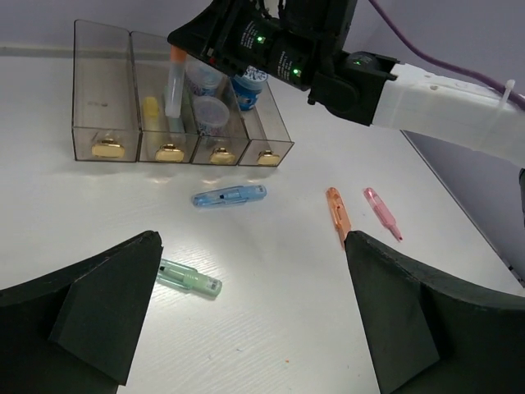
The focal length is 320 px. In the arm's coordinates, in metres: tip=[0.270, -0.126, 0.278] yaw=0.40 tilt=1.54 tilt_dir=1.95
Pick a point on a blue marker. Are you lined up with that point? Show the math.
Blue marker: at (238, 194)
Going straight down, the gripper lands at: (165, 353)
Offset right in the image ≈ 0.067 m
Offset up in the image ≈ 0.226 m
Image right, in the arm's axes = (cos(yaw), sin(yaw)) = (cos(0.40), sin(0.40)) = (0.921, 0.389)
Image up, in the arm's axes = (-sin(yaw), cos(yaw)) = (-0.389, 0.921)
Move = offset right · image right + offset up · image up = 0.067 · (0.921, 0.389) + 0.226 · (-0.389, 0.921) = (-0.026, 0.234) m
Target = tip + move = (0.270, -0.126) + (-0.026, 0.234) = (0.244, 0.108) m
Distance to move = √((-0.026)² + 0.234²) = 0.235 m
Lined up (within 0.02 m)? 0.235 ≥ 0.02, so no
